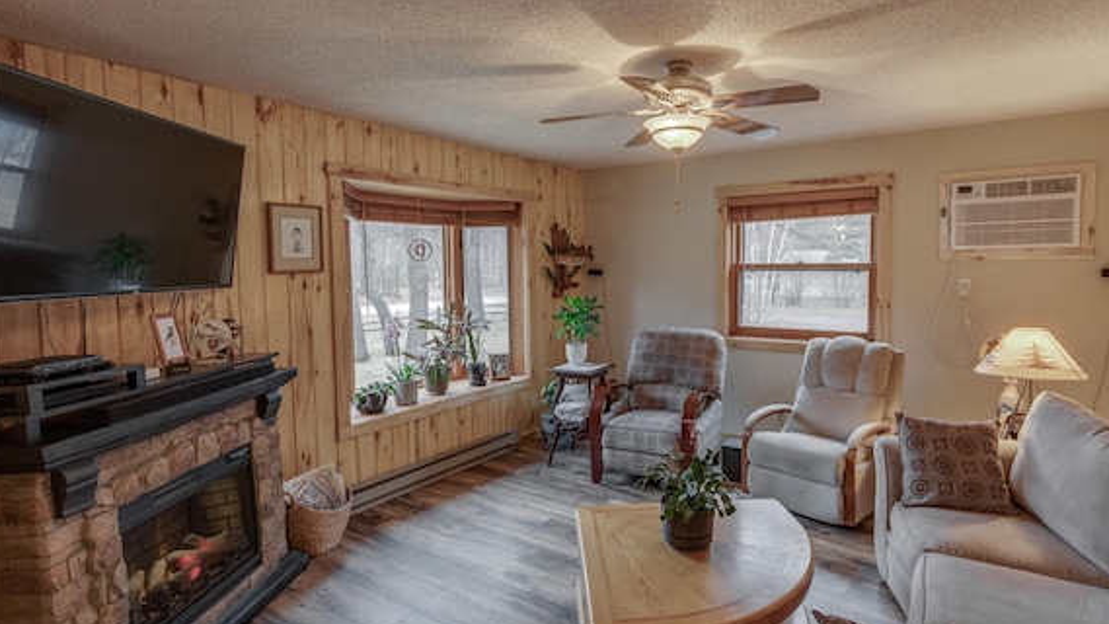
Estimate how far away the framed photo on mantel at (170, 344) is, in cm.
254.3
